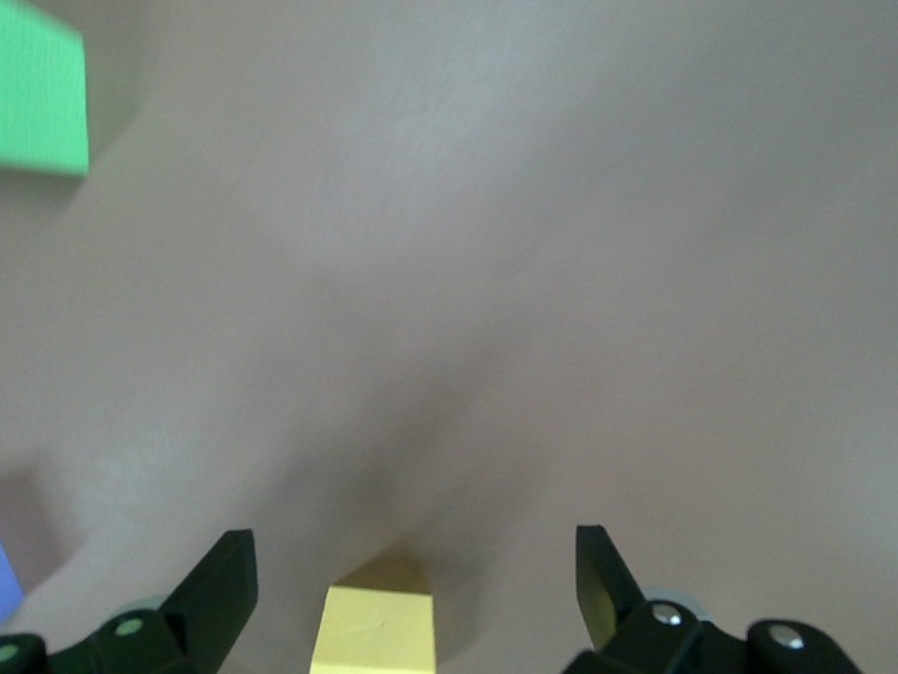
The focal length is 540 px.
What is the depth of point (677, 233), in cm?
29.5
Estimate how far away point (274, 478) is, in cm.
30.9
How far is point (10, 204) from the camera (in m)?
0.271
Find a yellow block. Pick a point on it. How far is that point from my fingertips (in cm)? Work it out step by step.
Where the fingertips would meet: at (416, 537), depth ≈ 16.4 cm
Yellow block: at (375, 631), depth ≈ 29.8 cm
Forward = object depth − fingertip depth = 29.8 − 16.4 = 13.4 cm
Right of the fingertips ≈ -3.2 cm
Down from the fingertips ≈ 10.1 cm
Total distance = √(forward² + right² + down²) = √(13.4² + (-3.2)² + 10.1²) = 17.1 cm
